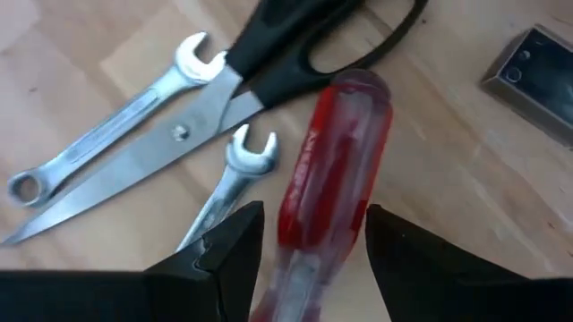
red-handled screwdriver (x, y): [331, 170]
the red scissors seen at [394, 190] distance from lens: Not found.
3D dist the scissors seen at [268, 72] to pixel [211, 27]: 4 cm.
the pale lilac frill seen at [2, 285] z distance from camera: Pale lilac frill not found.
